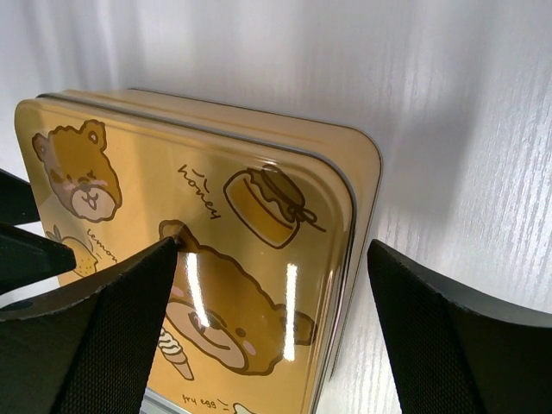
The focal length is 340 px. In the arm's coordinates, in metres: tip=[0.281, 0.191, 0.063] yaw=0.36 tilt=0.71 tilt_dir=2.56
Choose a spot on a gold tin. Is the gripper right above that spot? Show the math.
Gold tin: at (267, 194)
Spot straight below the gripper: (270, 247)
Gap right in the image ≈ 0.008 m
Gap up in the image ≈ 0.030 m
Image right, in the arm's axes = (cos(yaw), sin(yaw)) = (cos(0.36), sin(0.36)) = (0.936, 0.352)
Image up, in the arm's axes = (-sin(yaw), cos(yaw)) = (-0.352, 0.936)
Move = gap right · image right + gap up · image up = 0.008 · (0.936, 0.352) + 0.030 · (-0.352, 0.936) = (-0.003, 0.031) m
Target = tip + move = (0.281, 0.191) + (-0.003, 0.031) = (0.278, 0.222) m
Distance to move = √((-0.003)² + 0.031²) = 0.031 m
Lined up (within 0.02 m)? 0.031 ≥ 0.02, so no
